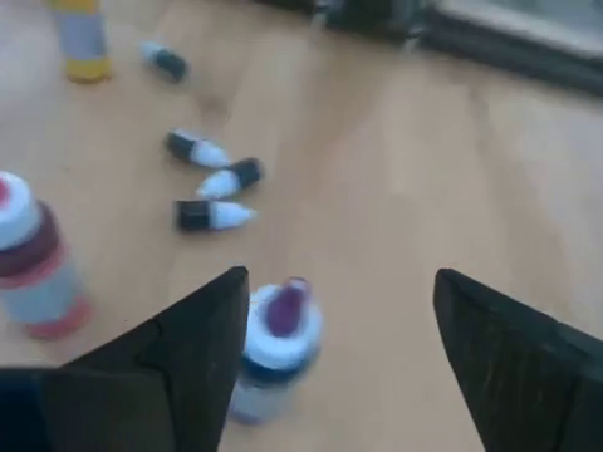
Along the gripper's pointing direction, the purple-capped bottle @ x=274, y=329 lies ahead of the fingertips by 2.9 centimeters.
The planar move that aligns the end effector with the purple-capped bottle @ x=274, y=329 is 2.2 centimeters to the left and 3.1 centimeters down.
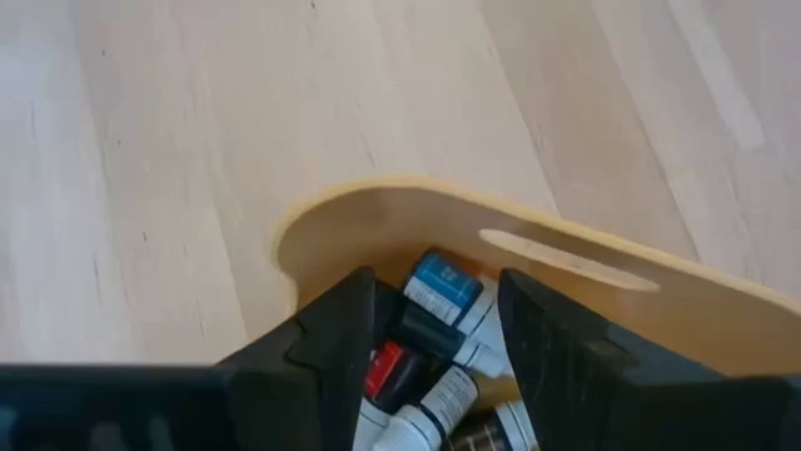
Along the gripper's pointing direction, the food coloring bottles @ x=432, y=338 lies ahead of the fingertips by 2.6 centimeters.
